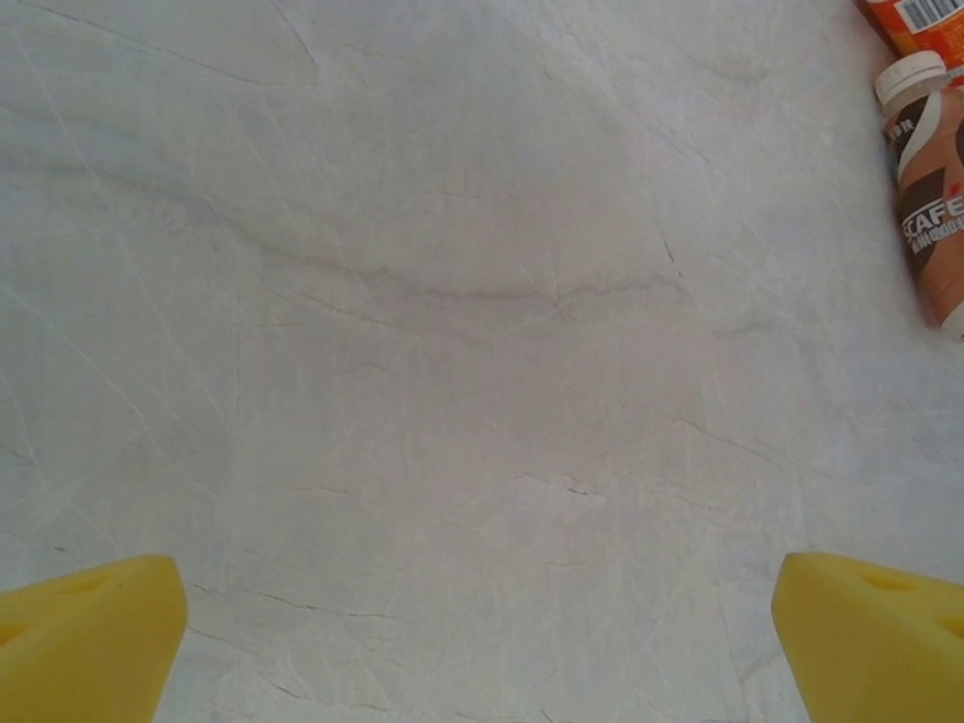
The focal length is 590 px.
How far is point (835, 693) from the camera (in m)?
0.080
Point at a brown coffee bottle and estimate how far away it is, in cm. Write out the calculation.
Position in the image: (933, 211)
Opposite edges: (912, 53), (960, 338)
Span in pixels = √((960 − 912)² + (338 − 53)²) = 289 px
Actual span ≈ 16.6 cm
Depth = focal length × actual span ÷ span in pixels = 590 × 16.6 ÷ 289 = 33.9 cm
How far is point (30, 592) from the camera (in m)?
0.075
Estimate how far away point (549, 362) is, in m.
0.224
